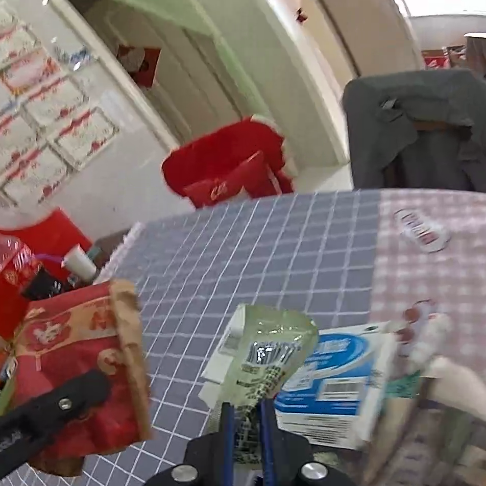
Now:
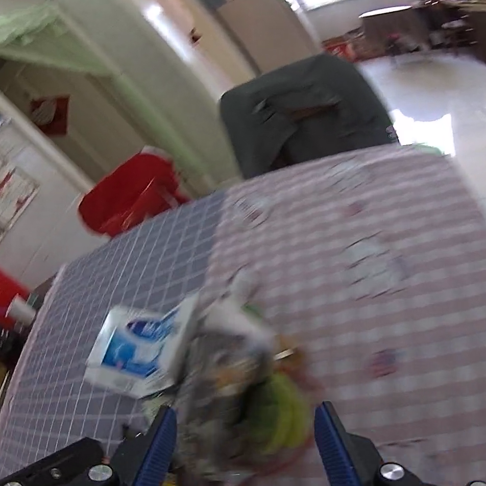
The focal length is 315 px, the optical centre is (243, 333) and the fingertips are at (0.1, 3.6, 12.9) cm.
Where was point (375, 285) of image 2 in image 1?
out of view
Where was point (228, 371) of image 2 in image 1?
out of view
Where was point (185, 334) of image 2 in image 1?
[386, 387]
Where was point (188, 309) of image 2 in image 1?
[386, 352]
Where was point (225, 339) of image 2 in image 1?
out of view
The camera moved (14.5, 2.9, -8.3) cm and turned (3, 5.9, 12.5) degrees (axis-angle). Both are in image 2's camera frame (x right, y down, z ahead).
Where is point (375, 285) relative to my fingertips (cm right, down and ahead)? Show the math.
Same point in image 1: out of view, so can't triangulate
Depth by eye ≈ 26.8 cm
Right of the camera ≈ 12.1 cm
Down from the camera ≈ -4.4 cm
From the fingertips = (right, down, depth) - fingertips = (12.1, -4.4, 26.8) - (0.1, 3.6, 12.9) = (12.0, -8.0, 13.9) cm
Would closing now pinch that exact spot? no
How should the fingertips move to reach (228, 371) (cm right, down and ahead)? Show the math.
Same point in image 1: out of view, so can't triangulate
Depth by eye ≈ 20.0 cm
Right of the camera = (x - centre x) * depth / focal length = (228 - 243) * 20.0 / 315 = -1.0 cm
Down from the camera = (y - centre y) * depth / focal length = (371 - 333) * 20.0 / 315 = 2.4 cm
From the fingertips = (right, down, depth) - fingertips = (-1.0, 2.4, 20.0) - (0.1, 3.6, 12.9) = (-1.1, -1.2, 7.1) cm
Would closing now pinch that exact spot? no
